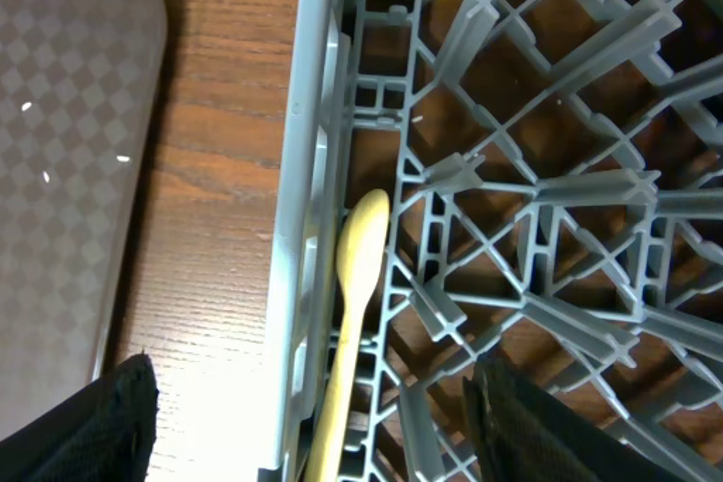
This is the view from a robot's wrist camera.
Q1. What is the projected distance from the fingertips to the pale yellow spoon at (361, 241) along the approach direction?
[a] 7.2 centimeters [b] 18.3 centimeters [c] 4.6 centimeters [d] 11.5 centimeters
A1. d

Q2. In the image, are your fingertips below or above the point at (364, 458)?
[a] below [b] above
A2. b

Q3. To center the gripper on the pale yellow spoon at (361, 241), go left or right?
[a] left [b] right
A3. b

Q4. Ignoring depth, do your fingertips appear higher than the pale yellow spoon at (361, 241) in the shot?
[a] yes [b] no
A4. b

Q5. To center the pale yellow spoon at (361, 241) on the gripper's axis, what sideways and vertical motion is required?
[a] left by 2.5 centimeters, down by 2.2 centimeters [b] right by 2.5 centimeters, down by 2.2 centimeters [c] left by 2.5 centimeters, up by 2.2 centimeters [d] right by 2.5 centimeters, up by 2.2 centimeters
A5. b

